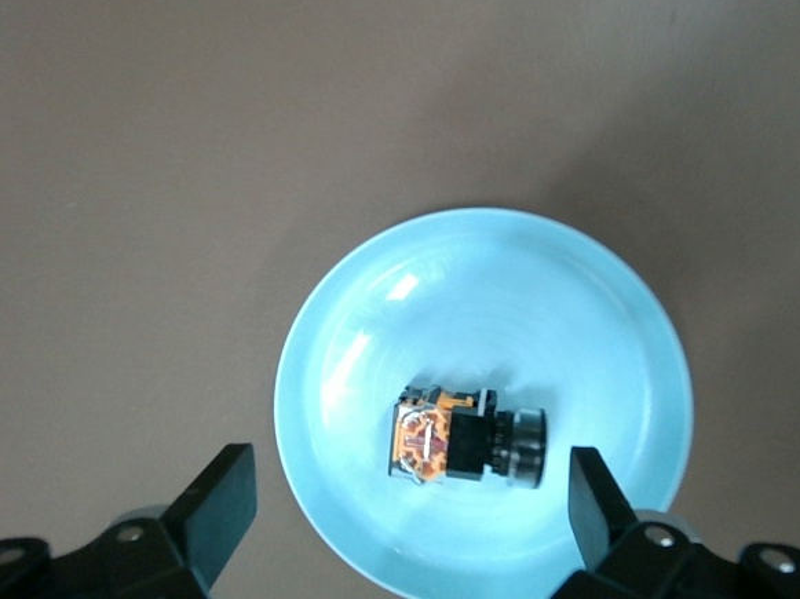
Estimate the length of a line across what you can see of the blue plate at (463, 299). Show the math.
True size ≈ 18.3 cm
Edge pixels: (313, 525), (642, 281)
Apparent size = sqrt((642 - 313)^2 + (525 - 281)^2) = 410 px
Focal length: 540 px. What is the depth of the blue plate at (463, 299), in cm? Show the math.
Distance from the camera = focal length * true size / apparent size = 540 * 18.3 / 410 = 24.1 cm
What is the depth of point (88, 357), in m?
0.263
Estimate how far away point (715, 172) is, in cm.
24.0
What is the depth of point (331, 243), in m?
0.251
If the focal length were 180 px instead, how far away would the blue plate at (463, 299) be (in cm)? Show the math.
Distance from the camera = focal length * true size / apparent size = 180 * 18.3 / 410 = 8.0 cm
